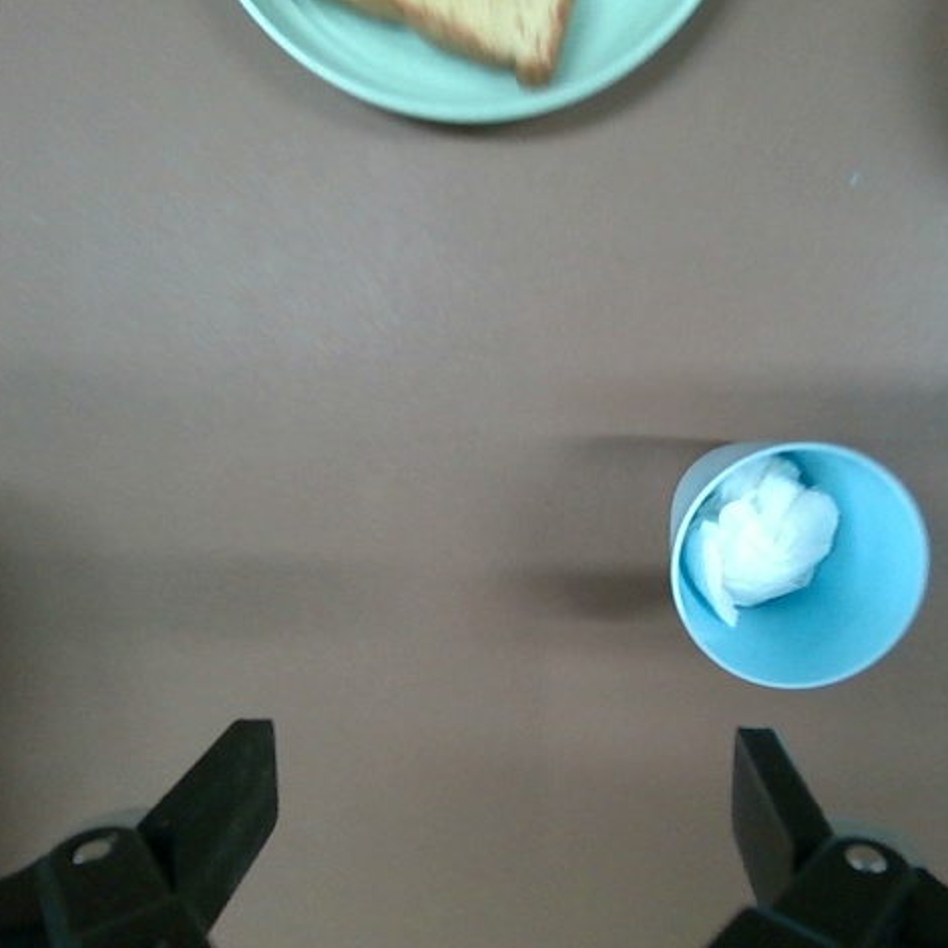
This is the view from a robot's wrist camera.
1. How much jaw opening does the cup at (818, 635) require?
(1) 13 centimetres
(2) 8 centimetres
(2)
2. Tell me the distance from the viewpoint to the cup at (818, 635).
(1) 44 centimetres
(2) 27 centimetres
(2)
